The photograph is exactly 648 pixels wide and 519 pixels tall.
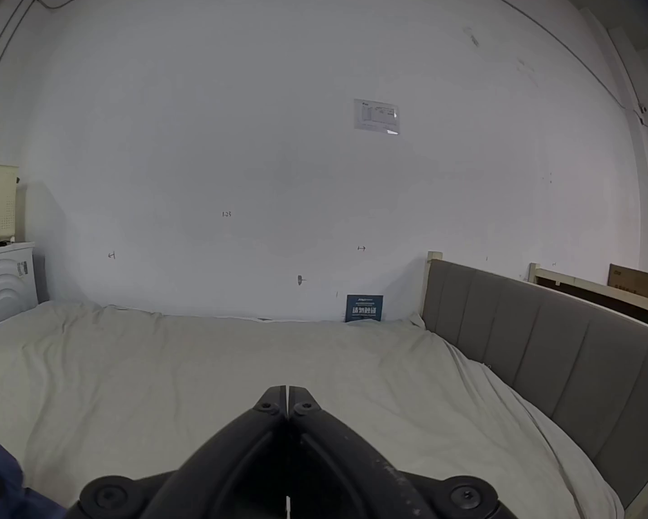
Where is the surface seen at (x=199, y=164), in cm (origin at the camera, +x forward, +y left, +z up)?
(103.2, 55.3, 44.6)

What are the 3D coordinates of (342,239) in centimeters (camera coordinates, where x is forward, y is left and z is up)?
(115.1, -8.3, 9.0)

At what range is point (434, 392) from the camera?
0.565 m

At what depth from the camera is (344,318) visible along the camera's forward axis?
1188 mm

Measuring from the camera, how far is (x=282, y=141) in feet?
3.509

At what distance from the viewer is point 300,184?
110.1 centimetres

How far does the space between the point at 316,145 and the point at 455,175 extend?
71.6 cm

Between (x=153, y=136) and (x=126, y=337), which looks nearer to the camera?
(x=126, y=337)

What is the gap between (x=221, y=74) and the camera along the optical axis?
0.986 meters

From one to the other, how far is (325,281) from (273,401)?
1.071m

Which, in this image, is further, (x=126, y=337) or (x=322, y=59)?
(x=322, y=59)

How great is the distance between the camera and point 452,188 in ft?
3.911

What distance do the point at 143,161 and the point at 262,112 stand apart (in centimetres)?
62.6

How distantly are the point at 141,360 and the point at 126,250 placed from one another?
0.715m

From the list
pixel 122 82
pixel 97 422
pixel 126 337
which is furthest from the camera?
pixel 122 82

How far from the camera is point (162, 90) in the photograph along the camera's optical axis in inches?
37.42

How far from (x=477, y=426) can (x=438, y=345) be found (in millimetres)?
424

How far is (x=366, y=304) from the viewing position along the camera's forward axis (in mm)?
1195

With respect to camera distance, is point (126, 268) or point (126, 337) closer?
point (126, 337)

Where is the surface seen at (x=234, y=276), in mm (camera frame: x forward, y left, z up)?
(1105, 401, -76)

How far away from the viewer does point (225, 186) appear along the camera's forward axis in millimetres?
1059

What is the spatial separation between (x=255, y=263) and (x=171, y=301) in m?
0.465

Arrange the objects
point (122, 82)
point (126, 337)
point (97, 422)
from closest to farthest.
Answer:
1. point (97, 422)
2. point (126, 337)
3. point (122, 82)
